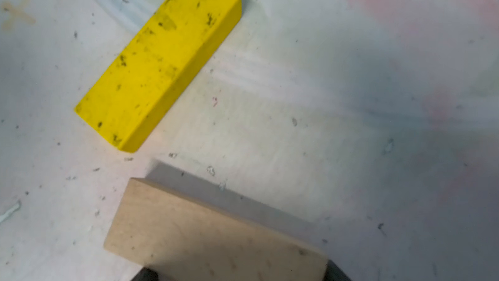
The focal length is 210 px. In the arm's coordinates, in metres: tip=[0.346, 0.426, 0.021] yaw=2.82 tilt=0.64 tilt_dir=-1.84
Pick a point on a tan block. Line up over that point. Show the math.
Tan block: at (215, 248)
Spot straight below the gripper: (233, 270)
Offset right in the picture ≈ -0.007 m
Offset up in the picture ≈ 0.011 m
Picture right, in the arm's axes = (cos(yaw), sin(yaw)) = (cos(2.82), sin(2.82)) = (-0.949, 0.316)
Picture up, in the arm's axes = (-sin(yaw), cos(yaw)) = (-0.316, -0.949)
Move = offset right × picture right + offset up × picture up = -0.007 × (-0.949, 0.316) + 0.011 × (-0.316, -0.949) = (0.003, -0.013) m
Goal = tip + move = (0.346, 0.426) + (0.003, -0.013) = (0.349, 0.413) m
Length of the move = √(0.003² + (-0.013)²) = 0.013 m
Already lined up (within 0.02 m)? 0.013 < 0.02, so yes
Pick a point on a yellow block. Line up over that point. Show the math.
Yellow block: at (157, 58)
Spot straight below the gripper: (233, 270)
Offset right in the picture ≈ -0.036 m
Offset up in the picture ≈ 0.090 m
Picture right, in the arm's axes = (cos(yaw), sin(yaw)) = (cos(2.82), sin(2.82)) = (-0.949, 0.316)
Picture up, in the arm's axes = (-sin(yaw), cos(yaw)) = (-0.316, -0.949)
Move = offset right × picture right + offset up × picture up = -0.036 × (-0.949, 0.316) + 0.090 × (-0.316, -0.949) = (0.006, -0.097) m
Goal = tip + move = (0.346, 0.426) + (0.006, -0.097) = (0.352, 0.329) m
Length of the move = √(0.006² + (-0.097)²) = 0.097 m
Already lined up (within 0.02 m)? 0.097 ≥ 0.02, so no
